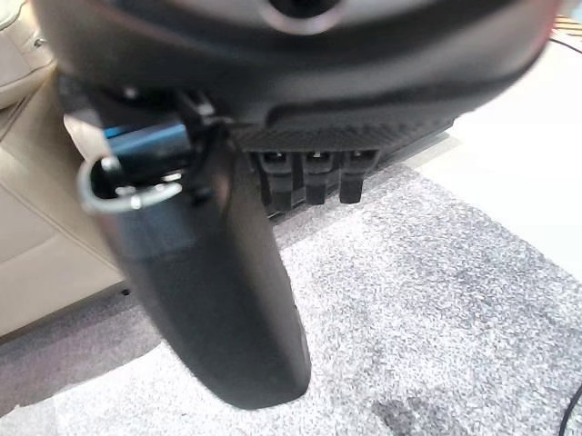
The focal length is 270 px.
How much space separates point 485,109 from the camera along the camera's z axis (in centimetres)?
66.7

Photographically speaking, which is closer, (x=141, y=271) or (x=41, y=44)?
(x=141, y=271)

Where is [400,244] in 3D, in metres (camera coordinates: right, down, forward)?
(0.198, 0.033, 0.493)

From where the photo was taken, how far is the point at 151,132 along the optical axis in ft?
0.201

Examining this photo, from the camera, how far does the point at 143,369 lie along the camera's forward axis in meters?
0.458

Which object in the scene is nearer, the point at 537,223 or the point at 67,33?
the point at 67,33

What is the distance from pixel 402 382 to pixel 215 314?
38.6 centimetres

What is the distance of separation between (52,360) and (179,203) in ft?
2.188

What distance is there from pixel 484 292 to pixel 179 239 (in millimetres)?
476

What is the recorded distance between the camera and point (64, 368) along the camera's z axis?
49.4cm

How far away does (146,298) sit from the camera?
0.072 m

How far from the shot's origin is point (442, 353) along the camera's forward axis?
1.233 feet

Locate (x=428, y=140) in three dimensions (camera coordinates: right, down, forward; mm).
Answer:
(322, -201, 640)

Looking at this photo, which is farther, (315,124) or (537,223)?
(537,223)

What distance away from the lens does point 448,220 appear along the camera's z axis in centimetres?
50.0

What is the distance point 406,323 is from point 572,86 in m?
0.729

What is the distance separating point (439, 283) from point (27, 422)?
709 millimetres

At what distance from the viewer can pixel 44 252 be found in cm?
41.6

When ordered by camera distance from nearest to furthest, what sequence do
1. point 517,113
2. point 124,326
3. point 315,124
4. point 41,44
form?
1. point 315,124
2. point 41,44
3. point 124,326
4. point 517,113

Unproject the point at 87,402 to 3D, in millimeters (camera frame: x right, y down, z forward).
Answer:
(-329, 287, 443)

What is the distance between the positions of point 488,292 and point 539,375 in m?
0.115

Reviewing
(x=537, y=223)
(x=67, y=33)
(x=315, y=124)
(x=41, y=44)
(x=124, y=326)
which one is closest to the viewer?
(x=67, y=33)

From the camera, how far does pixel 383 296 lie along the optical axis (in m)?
0.444
